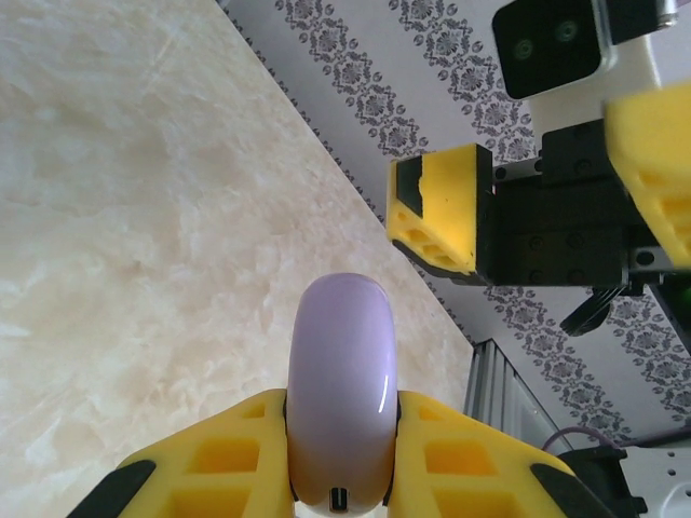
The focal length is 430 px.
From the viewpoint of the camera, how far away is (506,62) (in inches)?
7.60

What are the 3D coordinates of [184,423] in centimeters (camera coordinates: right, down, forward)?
(-9.8, 10.3, 26.9)

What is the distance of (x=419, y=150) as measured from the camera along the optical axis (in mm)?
653

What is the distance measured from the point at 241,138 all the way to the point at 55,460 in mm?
353

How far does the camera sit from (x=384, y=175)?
2.256ft

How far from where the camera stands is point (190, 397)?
0.281 meters

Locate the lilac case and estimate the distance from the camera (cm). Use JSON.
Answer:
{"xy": [340, 399], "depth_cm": 7.4}

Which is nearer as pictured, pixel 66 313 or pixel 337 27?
pixel 66 313

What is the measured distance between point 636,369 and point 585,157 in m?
0.650

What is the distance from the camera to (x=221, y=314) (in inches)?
13.15

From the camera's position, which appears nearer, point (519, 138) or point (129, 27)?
point (129, 27)

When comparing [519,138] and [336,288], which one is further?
[519,138]

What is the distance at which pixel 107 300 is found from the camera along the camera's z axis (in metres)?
0.271

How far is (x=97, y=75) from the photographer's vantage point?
35.8cm

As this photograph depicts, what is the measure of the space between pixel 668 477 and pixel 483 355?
0.338m

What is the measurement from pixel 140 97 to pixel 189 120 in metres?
0.049

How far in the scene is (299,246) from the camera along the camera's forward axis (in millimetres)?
453

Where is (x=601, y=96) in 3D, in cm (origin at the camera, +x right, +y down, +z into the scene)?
(11.3, -7.1, 17.9)
